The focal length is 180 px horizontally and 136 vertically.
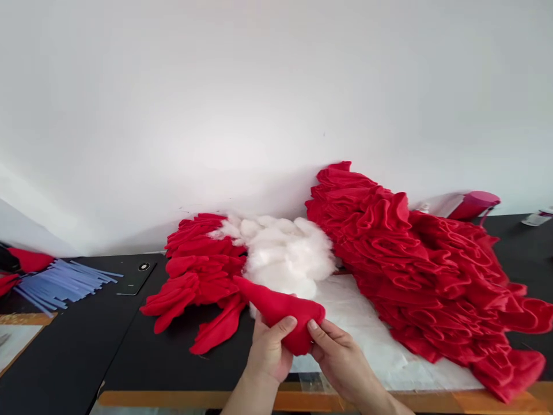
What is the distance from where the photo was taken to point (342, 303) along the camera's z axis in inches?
21.11

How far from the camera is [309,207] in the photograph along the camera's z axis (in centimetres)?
68.2

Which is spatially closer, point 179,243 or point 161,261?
point 179,243

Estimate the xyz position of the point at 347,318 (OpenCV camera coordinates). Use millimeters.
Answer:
(175, 378, 508)

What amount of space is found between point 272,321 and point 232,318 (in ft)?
0.84

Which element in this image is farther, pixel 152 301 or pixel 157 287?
pixel 157 287

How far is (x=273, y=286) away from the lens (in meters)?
0.46

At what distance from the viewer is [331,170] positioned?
0.58 meters

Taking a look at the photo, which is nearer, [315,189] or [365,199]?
[365,199]

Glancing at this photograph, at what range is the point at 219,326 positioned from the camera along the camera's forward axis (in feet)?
1.41

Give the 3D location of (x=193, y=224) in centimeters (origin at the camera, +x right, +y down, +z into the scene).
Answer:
(-30.9, 8.3, 63.7)

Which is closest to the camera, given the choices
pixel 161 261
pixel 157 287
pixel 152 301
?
pixel 152 301

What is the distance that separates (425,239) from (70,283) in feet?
3.60

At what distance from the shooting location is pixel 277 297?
294 mm

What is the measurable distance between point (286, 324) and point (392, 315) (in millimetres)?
345

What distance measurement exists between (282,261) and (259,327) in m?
0.19

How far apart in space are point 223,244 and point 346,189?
43.6 cm

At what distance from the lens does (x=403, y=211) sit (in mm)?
458

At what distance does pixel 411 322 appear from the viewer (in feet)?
1.53

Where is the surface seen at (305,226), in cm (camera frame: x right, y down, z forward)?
(7.9, 7.4, 55.6)

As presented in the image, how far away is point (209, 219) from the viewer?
0.66 m

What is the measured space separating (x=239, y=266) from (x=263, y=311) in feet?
0.89

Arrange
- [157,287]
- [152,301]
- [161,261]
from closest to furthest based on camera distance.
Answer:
1. [152,301]
2. [157,287]
3. [161,261]
